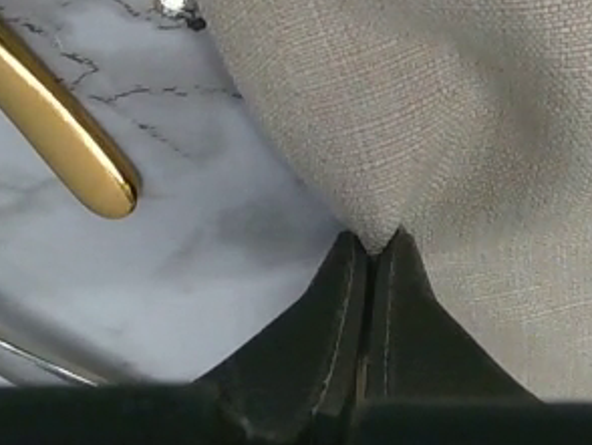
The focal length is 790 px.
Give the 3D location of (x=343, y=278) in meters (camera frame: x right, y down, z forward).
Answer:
(0.007, 0.008, 0.117)

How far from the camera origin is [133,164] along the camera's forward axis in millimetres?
140

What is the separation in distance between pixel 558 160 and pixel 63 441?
113mm

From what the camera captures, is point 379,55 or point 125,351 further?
point 125,351

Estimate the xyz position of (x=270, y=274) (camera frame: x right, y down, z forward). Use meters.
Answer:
(-0.004, 0.010, 0.156)

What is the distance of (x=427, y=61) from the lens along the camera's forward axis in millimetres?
125

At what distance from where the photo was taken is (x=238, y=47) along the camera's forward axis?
12.1 cm

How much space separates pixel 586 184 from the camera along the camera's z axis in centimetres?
13.5

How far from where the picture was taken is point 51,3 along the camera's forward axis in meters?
0.121

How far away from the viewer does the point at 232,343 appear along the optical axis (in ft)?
0.555

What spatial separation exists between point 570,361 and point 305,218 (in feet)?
0.230

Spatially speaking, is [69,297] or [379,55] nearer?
[379,55]

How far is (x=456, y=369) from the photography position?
8.3cm

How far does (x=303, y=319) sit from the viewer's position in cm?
10.2

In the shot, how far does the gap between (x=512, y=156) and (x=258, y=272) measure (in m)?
0.054

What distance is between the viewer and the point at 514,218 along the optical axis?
5.60 inches

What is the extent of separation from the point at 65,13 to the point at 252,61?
29 mm

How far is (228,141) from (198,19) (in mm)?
23

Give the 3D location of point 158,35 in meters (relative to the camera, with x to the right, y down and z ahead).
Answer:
(-0.021, -0.029, 0.124)

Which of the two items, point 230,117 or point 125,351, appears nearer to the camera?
point 230,117

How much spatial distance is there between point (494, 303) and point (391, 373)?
0.265 ft
